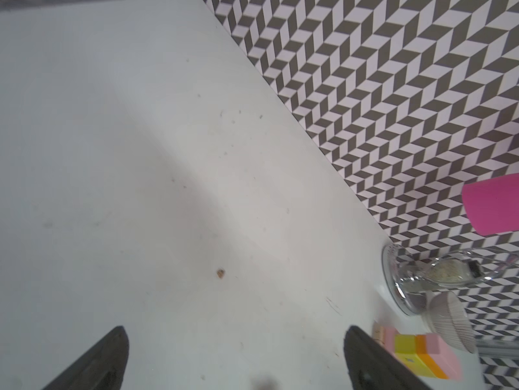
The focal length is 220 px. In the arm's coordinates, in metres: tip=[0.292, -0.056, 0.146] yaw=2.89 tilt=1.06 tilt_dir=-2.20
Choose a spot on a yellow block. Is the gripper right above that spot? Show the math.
Yellow block: pixel (405, 347)
Going straight down, the gripper lands at: (145, 338)
Gap right in the image: about 0.377 m
Gap up in the image: about -0.014 m
Image right, in the arm's axes = (cos(yaw), sin(yaw)) = (cos(2.89), sin(2.89)) = (-0.969, 0.249)
Image up, in the arm's axes = (-sin(yaw), cos(yaw)) = (-0.249, -0.969)
Move = gap right * image right + gap up * image up = 0.377 * (-0.969, 0.249) + (-0.014) * (-0.249, -0.969) = (-0.362, 0.107) m
New position = tip + move = (0.292, -0.056) + (-0.362, 0.107) = (-0.070, 0.051) m
Length of the move = sqrt((-0.362)^2 + 0.107^2) = 0.377 m
Lined up (within 0.02 m)? 0.377 >= 0.02, so no
